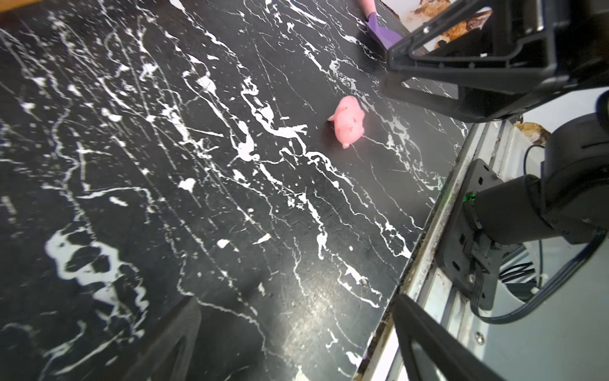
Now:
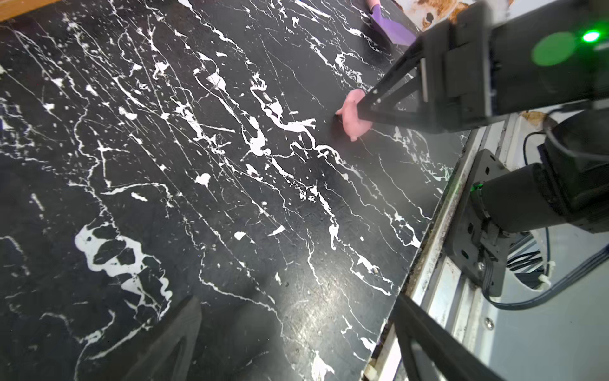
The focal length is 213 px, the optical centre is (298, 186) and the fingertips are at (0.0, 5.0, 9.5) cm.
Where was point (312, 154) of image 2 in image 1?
[303, 161]
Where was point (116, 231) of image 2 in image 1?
[92, 237]
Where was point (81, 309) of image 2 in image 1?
[48, 320]
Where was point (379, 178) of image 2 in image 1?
[371, 186]
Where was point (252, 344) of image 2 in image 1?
[231, 358]
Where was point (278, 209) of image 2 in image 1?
[265, 216]
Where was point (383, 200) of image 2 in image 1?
[374, 209]
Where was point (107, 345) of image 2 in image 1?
[74, 359]
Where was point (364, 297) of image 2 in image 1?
[351, 310]
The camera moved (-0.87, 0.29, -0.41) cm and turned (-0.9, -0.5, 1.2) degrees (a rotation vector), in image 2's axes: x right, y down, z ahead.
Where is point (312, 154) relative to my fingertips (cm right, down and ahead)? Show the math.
In image 1: (303, 161)
Lens distortion: small
Without the rotation = (303, 161) rotated by (0.9, 0.5, -1.2) degrees = (304, 157)
Shift in x = 304 − 312 = -8 px, too small to triangulate
Estimated depth ≈ 21.8 cm
Right of the camera ≈ 1.5 cm
Down from the camera ≈ -3.0 cm
Offset = (right, down, depth) − fingertips = (1.5, -3.0, 21.8) − (0.0, 5.0, 9.5) = (1.5, -8.0, 12.3) cm
If I closed now, would that point be between the fingertips? no
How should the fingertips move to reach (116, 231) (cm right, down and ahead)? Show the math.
In image 1: (92, 237)
Lens distortion: small
Without the rotation = (92, 237) rotated by (0.9, 0.5, -1.2) degrees = (97, 237)
Shift in x = 97 − 116 = -19 px
Pixels from centre = 97 − 298 = -201 px
Depth = (focal length × move right − pixels from centre × move ahead) / shift = (213 × (-0.87) − (-201) × (-0.41)) / (-19) = (-185.31 − 82.41) / (-19) = -267.72 / (-19) = 14.1 cm
Right of the camera ≈ -12.0 cm
Down from the camera ≈ 2.8 cm
Offset = (right, down, depth) − fingertips = (-12.0, 2.8, 14.1) − (0.0, 5.0, 9.5) = (-12.0, -2.2, 4.6) cm
If I closed now, would that point be between the fingertips? no
